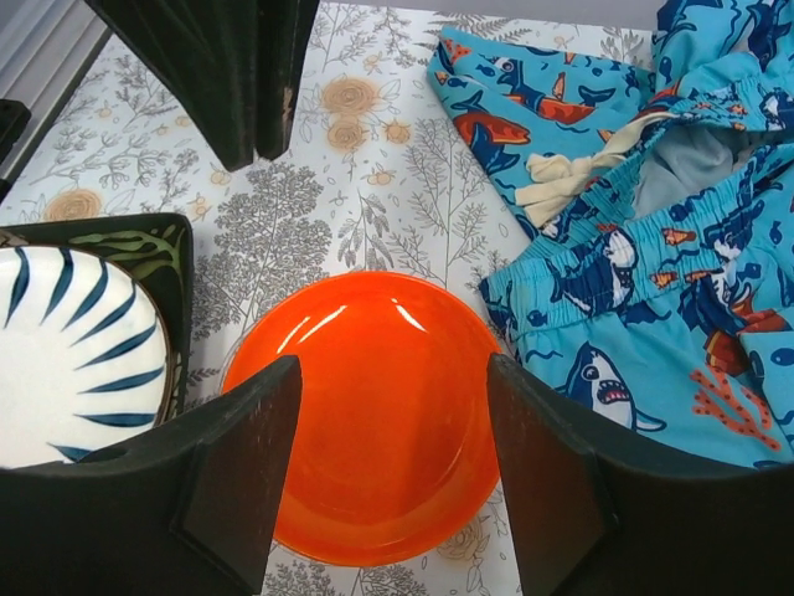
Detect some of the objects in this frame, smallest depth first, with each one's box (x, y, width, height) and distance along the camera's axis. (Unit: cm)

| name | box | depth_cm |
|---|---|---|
| orange plate | [225, 272, 275, 294] | 24.9 |
| blue shark swim shorts | [428, 0, 366, 468] | 25.0 |
| white plate | [0, 246, 169, 221] | 27.5 |
| dark green tray | [0, 214, 194, 206] | 30.3 |

